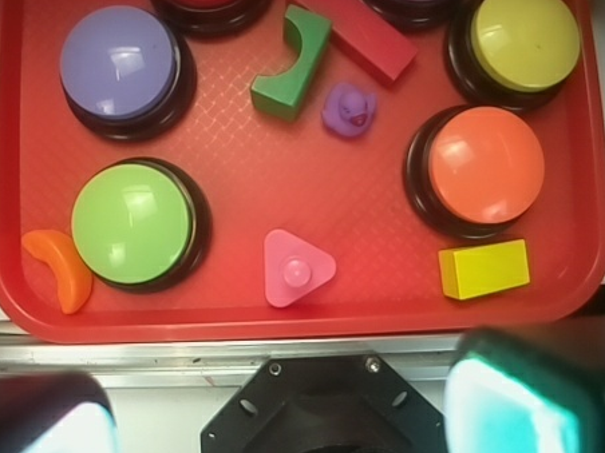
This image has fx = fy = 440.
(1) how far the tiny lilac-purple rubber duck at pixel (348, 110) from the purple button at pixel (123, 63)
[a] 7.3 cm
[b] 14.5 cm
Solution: b
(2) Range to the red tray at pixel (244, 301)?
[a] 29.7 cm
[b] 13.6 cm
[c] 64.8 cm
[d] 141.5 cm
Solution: a
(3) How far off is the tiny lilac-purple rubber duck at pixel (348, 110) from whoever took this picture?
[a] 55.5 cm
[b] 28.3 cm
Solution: b
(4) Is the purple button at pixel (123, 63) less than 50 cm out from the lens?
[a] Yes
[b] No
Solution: a
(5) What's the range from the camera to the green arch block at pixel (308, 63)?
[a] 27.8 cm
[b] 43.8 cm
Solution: a
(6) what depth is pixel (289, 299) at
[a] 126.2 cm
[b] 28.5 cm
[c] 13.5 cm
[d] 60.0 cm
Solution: b
